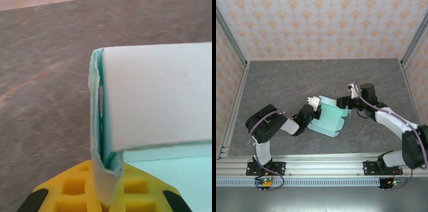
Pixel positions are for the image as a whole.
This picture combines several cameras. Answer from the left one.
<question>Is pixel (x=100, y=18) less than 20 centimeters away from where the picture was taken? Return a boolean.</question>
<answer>False</answer>
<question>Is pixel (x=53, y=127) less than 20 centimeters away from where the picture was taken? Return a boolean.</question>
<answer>True</answer>
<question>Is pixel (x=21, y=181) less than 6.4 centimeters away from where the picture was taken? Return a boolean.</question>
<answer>False</answer>
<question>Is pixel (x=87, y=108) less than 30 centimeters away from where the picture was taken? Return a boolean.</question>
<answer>True</answer>
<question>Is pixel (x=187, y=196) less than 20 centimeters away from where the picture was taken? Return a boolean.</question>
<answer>True</answer>
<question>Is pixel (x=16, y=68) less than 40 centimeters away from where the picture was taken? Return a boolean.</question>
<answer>True</answer>
